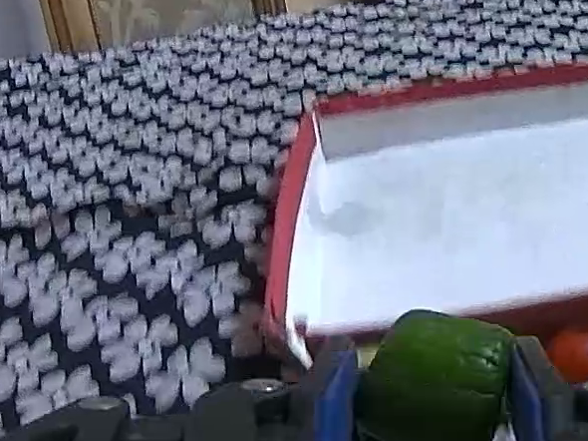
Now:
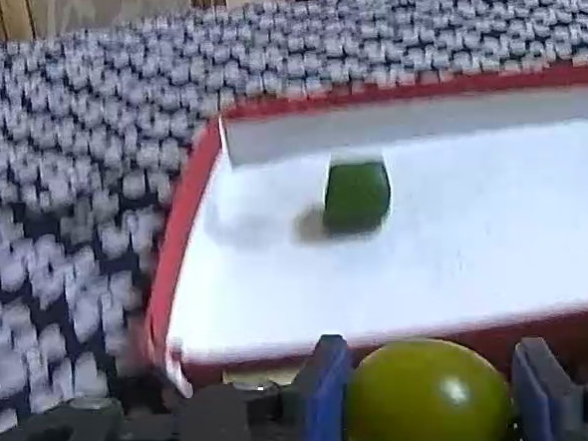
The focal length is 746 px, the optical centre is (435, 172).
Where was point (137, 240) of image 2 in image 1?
[239, 231]
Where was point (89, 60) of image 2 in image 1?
[165, 66]
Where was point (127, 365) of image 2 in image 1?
[242, 347]
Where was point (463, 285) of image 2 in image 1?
[561, 262]
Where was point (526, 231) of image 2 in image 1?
out of view
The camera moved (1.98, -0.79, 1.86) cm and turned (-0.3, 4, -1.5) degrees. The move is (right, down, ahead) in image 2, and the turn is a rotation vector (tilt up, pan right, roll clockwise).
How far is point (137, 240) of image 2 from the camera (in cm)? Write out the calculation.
In image 1: (239, 231)
Lens distortion: too large to triangulate
Depth by eye ≈ 33.9 cm
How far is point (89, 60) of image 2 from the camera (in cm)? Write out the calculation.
In image 1: (165, 66)
Lens distortion: too large to triangulate
Depth by eye ≈ 60.3 cm
